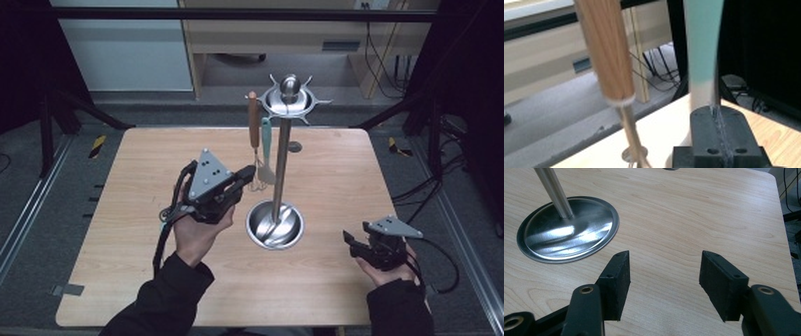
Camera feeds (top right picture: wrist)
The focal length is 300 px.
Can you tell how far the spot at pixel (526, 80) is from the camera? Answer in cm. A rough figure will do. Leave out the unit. 143
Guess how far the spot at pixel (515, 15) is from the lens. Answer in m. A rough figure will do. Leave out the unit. 1.28
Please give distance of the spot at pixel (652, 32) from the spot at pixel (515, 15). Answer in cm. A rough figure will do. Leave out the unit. 70
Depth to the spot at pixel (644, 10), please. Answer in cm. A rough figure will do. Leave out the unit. 163
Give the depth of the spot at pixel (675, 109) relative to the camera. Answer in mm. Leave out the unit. 651
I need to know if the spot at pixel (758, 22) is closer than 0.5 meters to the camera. no
